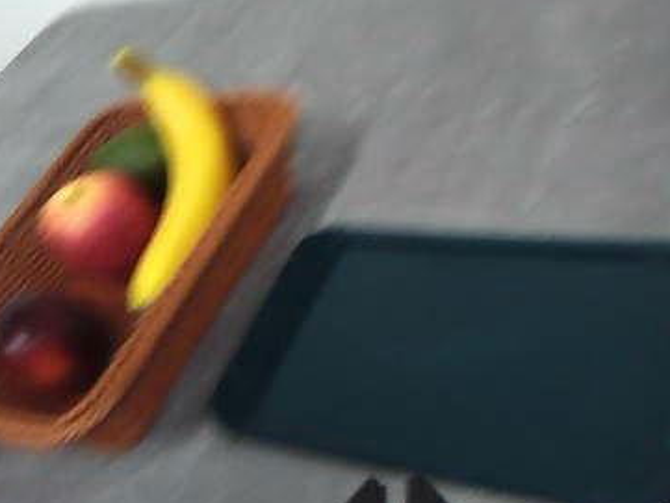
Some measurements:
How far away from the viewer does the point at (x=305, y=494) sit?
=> Around 42.7 centimetres.
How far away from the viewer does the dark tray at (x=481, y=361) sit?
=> Around 43.7 centimetres.
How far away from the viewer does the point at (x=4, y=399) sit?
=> Around 56.3 centimetres.
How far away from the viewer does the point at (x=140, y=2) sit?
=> Around 96.0 centimetres.
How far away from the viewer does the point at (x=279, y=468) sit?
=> Around 44.5 centimetres.
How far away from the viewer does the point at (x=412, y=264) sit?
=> Around 50.8 centimetres.
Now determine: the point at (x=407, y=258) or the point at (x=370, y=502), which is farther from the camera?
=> The point at (x=407, y=258).
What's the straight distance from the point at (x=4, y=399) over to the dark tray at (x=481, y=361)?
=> Around 32.2 centimetres.
